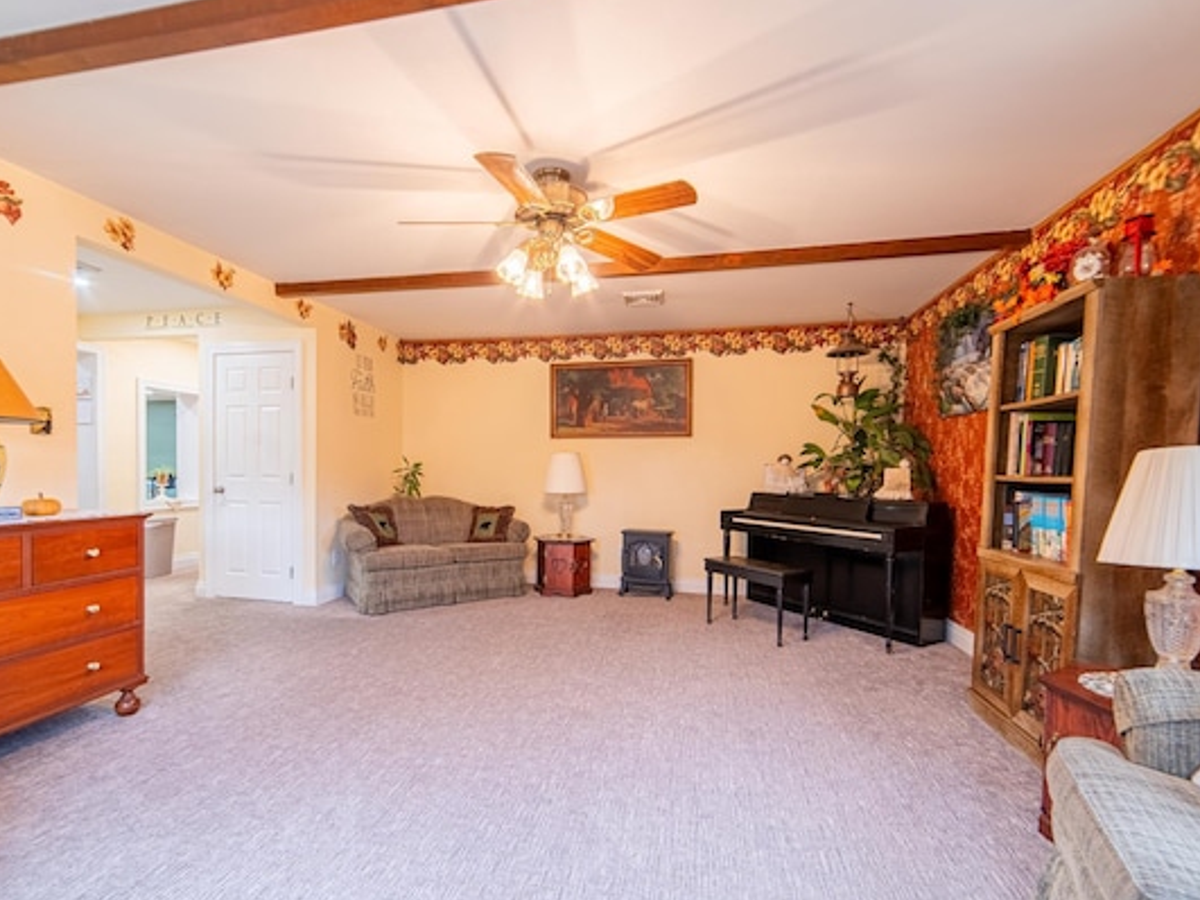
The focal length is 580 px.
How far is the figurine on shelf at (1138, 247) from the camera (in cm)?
210.4
